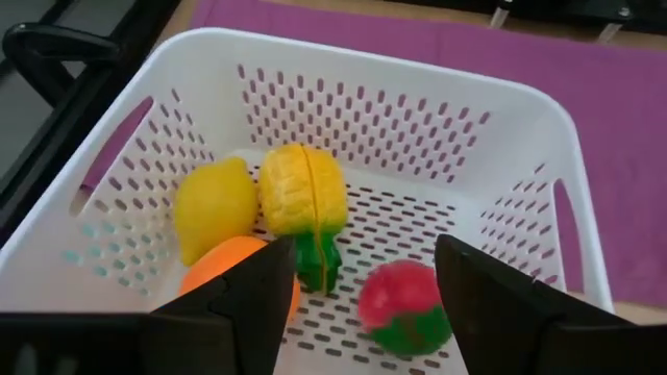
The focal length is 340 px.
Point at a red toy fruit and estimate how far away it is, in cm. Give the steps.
Pixel: (401, 313)
Endpoints: (388, 263), (414, 354)
Apparent size = sqrt((414 - 388)**2 + (354 - 263)**2) = 95 px
True size ~ 4.1 cm
Distance from the camera = focal length * true size / apparent size = 340 * 4.1 / 95 = 14.7 cm
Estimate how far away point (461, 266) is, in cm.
8.7
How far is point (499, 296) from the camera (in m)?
0.071
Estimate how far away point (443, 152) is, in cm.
19.6
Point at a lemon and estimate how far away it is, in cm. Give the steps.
Pixel: (216, 194)
Endpoints: (174, 221), (256, 197)
Apparent size = sqrt((256 - 174)**2 + (221 - 197)**2) = 85 px
True size ~ 4.2 cm
Distance from the camera = focal length * true size / apparent size = 340 * 4.2 / 85 = 16.8 cm
